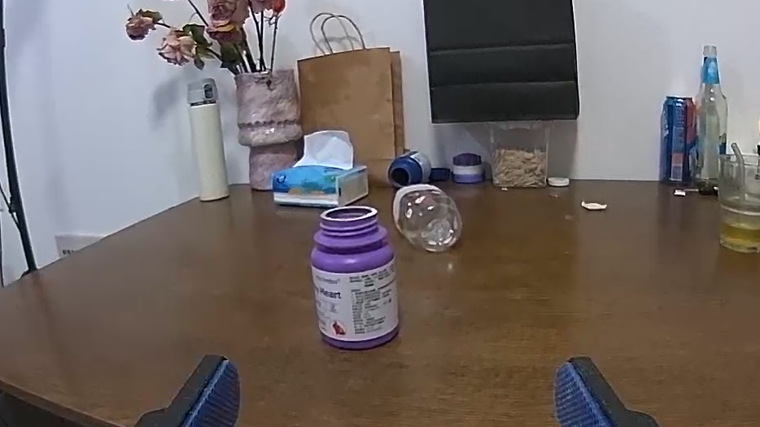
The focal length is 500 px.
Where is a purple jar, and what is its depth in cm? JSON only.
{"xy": [352, 262], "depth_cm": 35.2}
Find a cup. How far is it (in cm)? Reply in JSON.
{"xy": [745, 189], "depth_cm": 48.1}
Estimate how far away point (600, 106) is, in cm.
88.7
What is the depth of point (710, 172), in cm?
80.3
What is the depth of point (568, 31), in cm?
73.6
